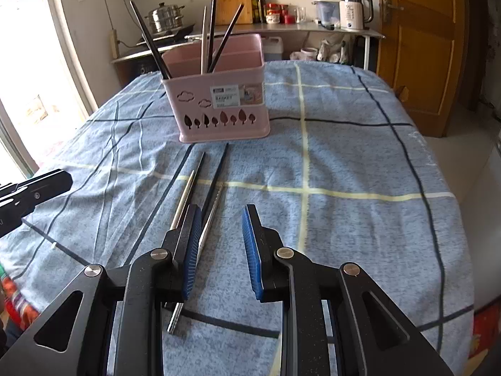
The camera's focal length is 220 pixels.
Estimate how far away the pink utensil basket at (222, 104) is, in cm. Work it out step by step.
Real span ≈ 13.7 cm
Edge pixels: (166, 93), (263, 85)
Apparent span = √((263 - 166)² + (93 - 85)²) = 97 px
Distance = focal length × real span / apparent span = 220 × 13.7 / 97 = 31.1 cm
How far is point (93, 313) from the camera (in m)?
0.046
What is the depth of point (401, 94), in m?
1.086
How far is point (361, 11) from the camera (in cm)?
81.5
